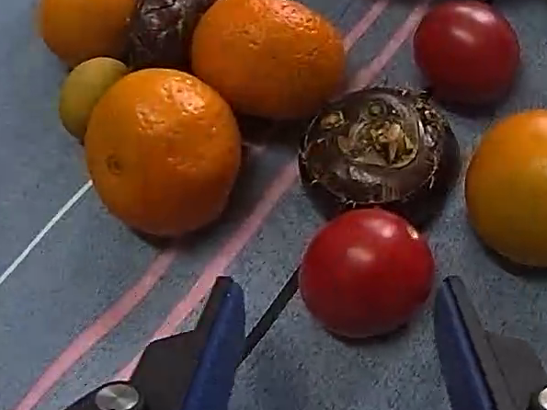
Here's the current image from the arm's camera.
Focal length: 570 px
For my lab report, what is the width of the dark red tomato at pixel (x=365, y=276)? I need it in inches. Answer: About 1 inch
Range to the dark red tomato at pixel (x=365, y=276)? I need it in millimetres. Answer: About 116 millimetres
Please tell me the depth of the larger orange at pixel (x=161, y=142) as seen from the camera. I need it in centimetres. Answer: About 13 centimetres
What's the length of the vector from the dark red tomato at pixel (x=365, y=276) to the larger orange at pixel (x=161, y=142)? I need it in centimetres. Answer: About 6 centimetres
